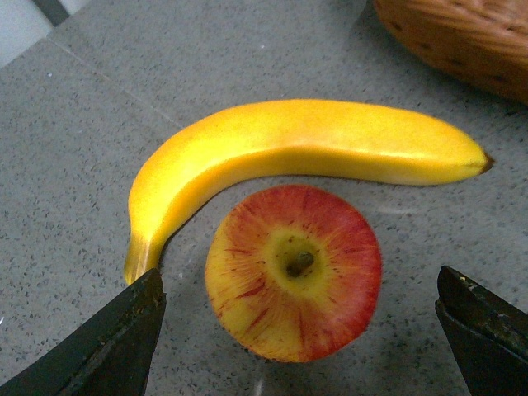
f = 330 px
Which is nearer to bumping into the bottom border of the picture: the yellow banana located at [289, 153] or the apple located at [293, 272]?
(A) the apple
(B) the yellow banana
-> A
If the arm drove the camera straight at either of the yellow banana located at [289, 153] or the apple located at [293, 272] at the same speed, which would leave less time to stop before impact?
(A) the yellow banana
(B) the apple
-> B
